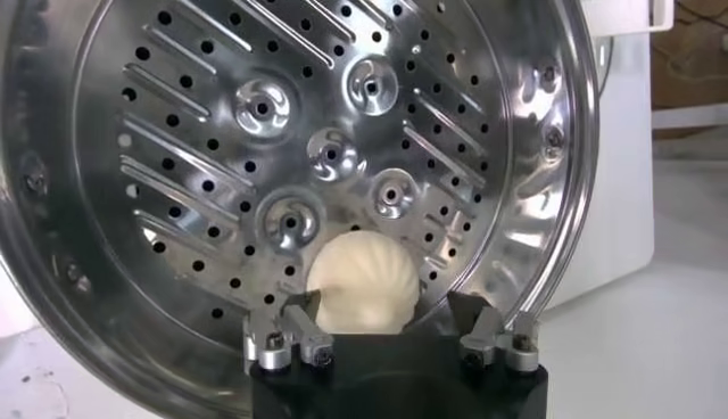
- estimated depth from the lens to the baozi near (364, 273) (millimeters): 237
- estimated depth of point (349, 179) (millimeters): 252
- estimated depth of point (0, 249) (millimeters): 135
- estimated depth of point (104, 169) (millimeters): 200
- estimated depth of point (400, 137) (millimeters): 261
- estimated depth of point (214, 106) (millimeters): 217
